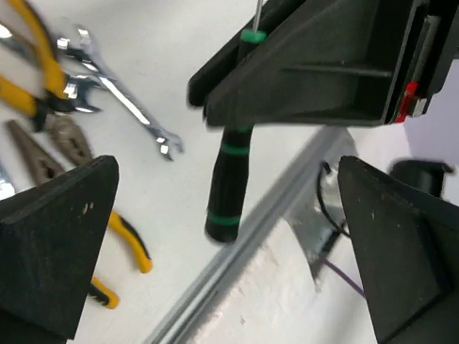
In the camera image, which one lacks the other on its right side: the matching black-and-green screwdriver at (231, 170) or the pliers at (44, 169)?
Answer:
the matching black-and-green screwdriver
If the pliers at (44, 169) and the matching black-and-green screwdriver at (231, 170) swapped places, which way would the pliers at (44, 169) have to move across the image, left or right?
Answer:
right
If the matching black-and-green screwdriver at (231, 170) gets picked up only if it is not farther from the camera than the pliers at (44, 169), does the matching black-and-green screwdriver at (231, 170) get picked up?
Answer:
yes
